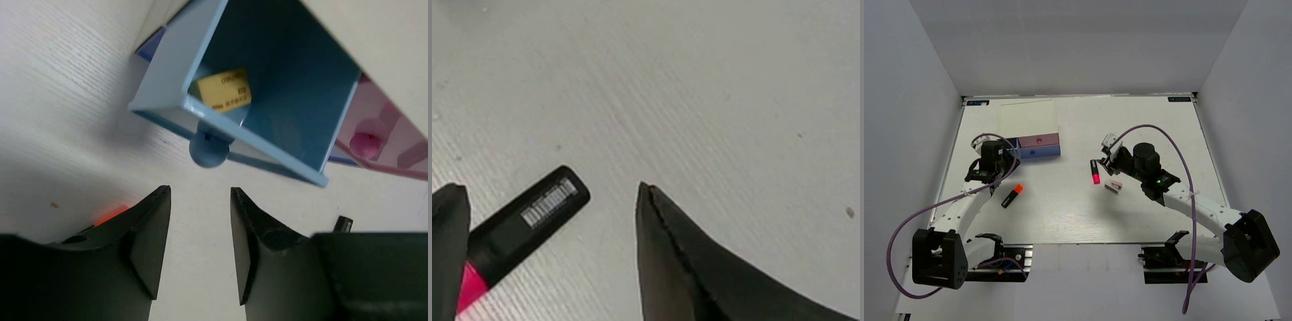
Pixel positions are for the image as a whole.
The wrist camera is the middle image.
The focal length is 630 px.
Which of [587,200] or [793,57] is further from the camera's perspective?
[793,57]

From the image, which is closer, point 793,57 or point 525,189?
point 525,189

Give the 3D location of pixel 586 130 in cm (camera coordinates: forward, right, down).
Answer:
(35.2, -3.4, -1.7)

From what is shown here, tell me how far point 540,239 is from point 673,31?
0.16m

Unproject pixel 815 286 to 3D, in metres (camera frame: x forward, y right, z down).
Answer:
(0.377, 0.096, 0.072)

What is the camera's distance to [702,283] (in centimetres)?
9.2

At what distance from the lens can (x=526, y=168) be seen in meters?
0.33

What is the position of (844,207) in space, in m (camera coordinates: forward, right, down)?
(0.405, 0.121, 0.028)

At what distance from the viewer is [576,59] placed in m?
0.36

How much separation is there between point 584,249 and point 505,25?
0.14 metres

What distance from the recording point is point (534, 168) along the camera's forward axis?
1.088 feet

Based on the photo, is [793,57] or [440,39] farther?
[793,57]

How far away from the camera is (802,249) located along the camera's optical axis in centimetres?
38.2

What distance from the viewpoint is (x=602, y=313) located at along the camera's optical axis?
0.32m

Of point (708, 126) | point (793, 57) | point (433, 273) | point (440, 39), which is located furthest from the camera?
point (793, 57)

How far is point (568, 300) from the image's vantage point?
31.6cm

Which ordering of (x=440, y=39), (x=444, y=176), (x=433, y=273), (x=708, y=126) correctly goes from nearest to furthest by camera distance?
(x=433, y=273), (x=444, y=176), (x=440, y=39), (x=708, y=126)

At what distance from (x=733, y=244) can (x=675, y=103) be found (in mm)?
88

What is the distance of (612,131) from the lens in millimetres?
358

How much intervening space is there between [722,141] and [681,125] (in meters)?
0.03

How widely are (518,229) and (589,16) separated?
144 millimetres

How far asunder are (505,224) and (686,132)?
127mm

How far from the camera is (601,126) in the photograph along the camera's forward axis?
0.36 metres
